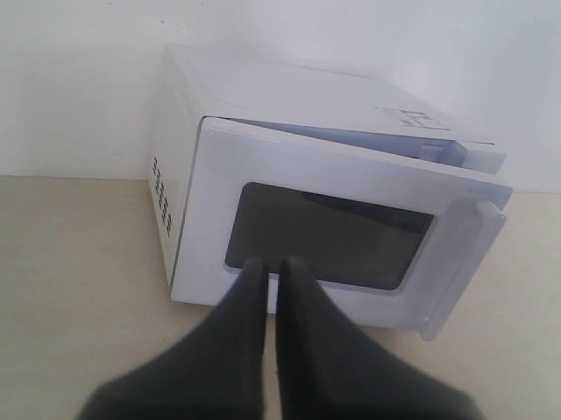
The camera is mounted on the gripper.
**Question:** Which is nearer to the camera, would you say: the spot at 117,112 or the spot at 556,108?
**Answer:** The spot at 117,112

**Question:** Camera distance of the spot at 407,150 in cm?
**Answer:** 55.5 cm

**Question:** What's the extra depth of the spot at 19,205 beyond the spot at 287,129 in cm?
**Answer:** 16.3 cm

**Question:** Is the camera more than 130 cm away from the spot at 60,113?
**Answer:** Nope

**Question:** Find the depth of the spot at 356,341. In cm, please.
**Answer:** 7.4 cm

